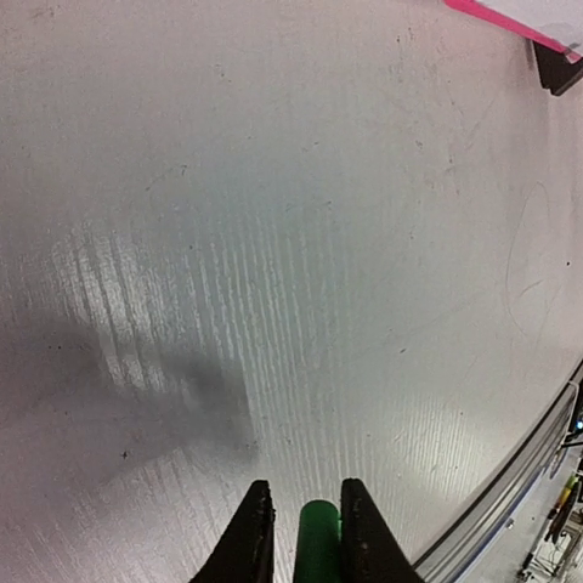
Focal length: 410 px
1. Would shoving the metal rail seen at (542,437) rightward bring it closer to the middle of the picture?
[a] yes
[b] no
[b]
2. Someone faces the lens and wants the metal rail seen at (542,437). Starting from the green cap seen at (318,541), which way should they reach, their left or right?
[a] left
[b] right
[a]
3. Which of the green cap seen at (318,541) or the metal rail seen at (542,437) could a straight wire from the camera reach only using the longer length?
[a] the metal rail
[b] the green cap
[a]
